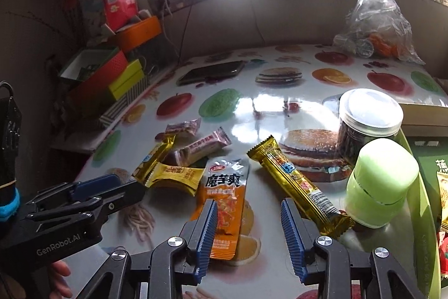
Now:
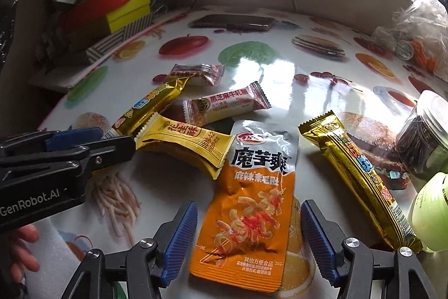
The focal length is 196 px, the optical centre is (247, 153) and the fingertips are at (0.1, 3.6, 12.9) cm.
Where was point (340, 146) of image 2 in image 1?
[270, 160]
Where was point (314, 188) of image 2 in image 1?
[259, 192]
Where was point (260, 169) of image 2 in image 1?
[221, 186]
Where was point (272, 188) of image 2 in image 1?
[228, 196]
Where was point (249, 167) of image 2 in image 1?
[215, 186]
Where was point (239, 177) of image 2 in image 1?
[209, 192]
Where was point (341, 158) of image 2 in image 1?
[271, 168]
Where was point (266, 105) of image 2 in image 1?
[228, 142]
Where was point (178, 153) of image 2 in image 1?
[172, 184]
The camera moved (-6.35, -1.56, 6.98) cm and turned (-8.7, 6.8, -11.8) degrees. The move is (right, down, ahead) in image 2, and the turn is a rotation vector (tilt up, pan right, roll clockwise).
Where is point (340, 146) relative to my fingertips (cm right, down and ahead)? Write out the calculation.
Match in image 1: (270, 160)
Lens distortion: too large to triangulate
Depth ≈ 12.6 cm
Right of the camera ≈ 6.5 cm
Down from the camera ≈ -0.5 cm
Offset = (right, down, depth) - fingertips = (6.5, -0.5, 12.6) - (0.1, 3.6, 12.9) = (6.4, -4.1, -0.3) cm
Between the fingers? no
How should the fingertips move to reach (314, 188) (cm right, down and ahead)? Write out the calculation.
Match in image 1: (259, 192)
Lens distortion: small
With the camera's turn undone = (259, 192) rotated by (8.7, -6.8, 11.8) degrees = (231, 161)
Parallax in x = 231 - 314 = -83 px
Pixels from centre = 231 - 247 = -16 px
Depth = (focal length * move right - pixels from centre * move ahead) / parallax = (196 * (-6.35) - (-16) * 6.98) / (-83) = (-1244.6 - (-111.68)) / (-83) = -1132.92 / (-83) = 13.6 cm
Right of the camera ≈ 4.9 cm
Down from the camera ≈ 2.6 cm
Offset = (right, down, depth) - fingertips = (4.9, 2.6, 13.6) - (0.1, 3.6, 12.9) = (4.8, -1.0, 0.7) cm
Between the fingers? maybe
